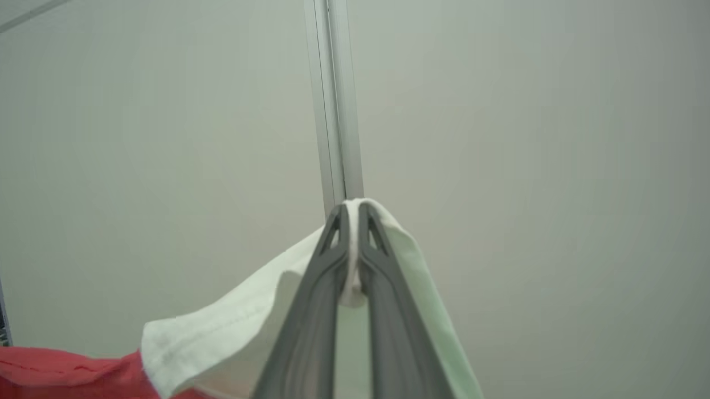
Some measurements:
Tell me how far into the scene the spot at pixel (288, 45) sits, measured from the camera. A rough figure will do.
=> 47 centimetres.
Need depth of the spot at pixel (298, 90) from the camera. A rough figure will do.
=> 47 centimetres.
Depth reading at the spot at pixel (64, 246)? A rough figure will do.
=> 63 centimetres.
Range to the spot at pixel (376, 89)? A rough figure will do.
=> 44 centimetres.
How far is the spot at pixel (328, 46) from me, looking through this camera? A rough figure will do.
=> 46 centimetres.
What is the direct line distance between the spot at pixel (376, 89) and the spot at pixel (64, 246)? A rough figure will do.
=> 79 centimetres.
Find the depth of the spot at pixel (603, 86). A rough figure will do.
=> 37 centimetres.
